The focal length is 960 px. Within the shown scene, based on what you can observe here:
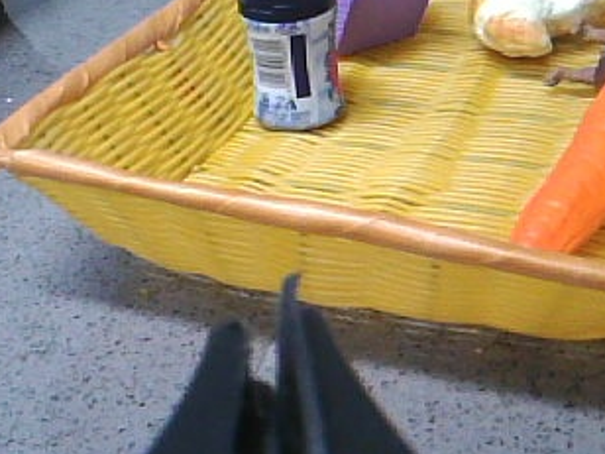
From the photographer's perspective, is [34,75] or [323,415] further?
[34,75]

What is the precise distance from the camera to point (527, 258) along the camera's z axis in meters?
0.301

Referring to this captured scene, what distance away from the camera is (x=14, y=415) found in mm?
348

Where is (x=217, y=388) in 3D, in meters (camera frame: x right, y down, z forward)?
(-0.008, 0.015, 0.096)

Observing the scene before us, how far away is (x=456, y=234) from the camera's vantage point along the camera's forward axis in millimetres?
308

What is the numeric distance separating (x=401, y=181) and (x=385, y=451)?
36.7cm

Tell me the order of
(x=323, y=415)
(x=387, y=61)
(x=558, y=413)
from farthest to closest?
(x=387, y=61)
(x=558, y=413)
(x=323, y=415)

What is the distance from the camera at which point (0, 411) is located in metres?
0.350

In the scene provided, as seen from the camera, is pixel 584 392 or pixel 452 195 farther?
pixel 452 195

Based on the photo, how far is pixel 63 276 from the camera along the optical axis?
41.4cm

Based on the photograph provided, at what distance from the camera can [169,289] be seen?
0.403 m

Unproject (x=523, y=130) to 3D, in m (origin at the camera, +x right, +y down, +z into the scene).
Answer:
(0.110, -0.048, 0.486)

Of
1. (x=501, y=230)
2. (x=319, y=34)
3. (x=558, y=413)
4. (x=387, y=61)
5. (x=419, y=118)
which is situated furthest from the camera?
(x=387, y=61)

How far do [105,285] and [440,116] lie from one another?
0.198 metres

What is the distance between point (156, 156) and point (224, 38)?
0.347 feet

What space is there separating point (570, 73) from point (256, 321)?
24.0 cm

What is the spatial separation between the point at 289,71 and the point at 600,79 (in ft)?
0.499

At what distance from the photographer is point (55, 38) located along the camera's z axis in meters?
0.626

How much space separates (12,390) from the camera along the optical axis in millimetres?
359

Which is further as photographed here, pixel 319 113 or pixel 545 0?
pixel 545 0

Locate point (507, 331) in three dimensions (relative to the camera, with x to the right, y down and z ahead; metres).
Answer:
(0.073, 0.037, 0.358)

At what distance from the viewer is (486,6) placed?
1.742ft

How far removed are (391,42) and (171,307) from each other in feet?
0.817
